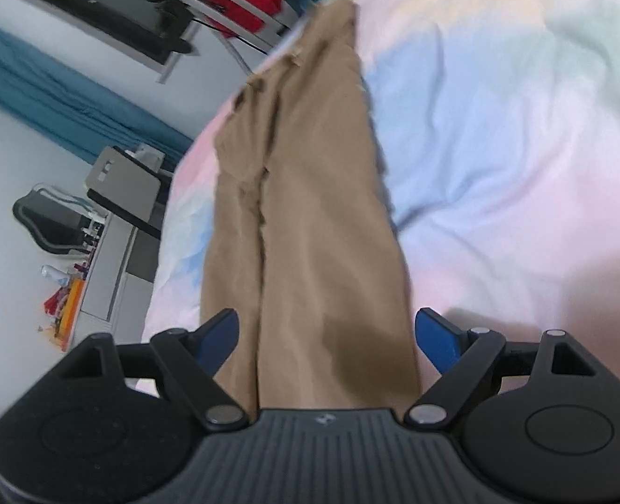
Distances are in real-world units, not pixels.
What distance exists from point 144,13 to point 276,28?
0.905 meters

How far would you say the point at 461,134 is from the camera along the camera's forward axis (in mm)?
210

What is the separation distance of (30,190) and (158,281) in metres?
1.508

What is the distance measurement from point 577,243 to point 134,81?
6.739ft

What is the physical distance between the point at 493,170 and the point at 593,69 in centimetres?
9.4

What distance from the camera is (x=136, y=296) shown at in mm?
1285

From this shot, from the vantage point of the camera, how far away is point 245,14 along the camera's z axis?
1.099 meters

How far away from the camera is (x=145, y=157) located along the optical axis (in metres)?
1.678

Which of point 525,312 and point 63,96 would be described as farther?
point 63,96

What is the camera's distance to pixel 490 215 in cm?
17.7

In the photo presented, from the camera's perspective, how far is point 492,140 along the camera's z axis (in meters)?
0.187

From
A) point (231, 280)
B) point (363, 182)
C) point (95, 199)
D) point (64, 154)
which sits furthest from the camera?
point (64, 154)

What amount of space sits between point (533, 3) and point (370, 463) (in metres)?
0.306

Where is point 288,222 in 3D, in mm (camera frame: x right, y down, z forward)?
(-19, -27, 310)

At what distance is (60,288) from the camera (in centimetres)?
127.9

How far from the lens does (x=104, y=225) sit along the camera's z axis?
1369 millimetres

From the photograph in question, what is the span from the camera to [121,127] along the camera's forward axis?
5.552 ft

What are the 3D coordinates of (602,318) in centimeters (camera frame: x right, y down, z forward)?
(12.8, 3.2, 11.1)

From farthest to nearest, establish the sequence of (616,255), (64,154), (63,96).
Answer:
(64,154), (63,96), (616,255)

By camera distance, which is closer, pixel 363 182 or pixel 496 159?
pixel 496 159

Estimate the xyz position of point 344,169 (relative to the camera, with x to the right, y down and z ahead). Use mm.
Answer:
(27, -65, 269)

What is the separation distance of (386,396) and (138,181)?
1578mm

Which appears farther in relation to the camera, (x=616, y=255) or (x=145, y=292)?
(x=145, y=292)
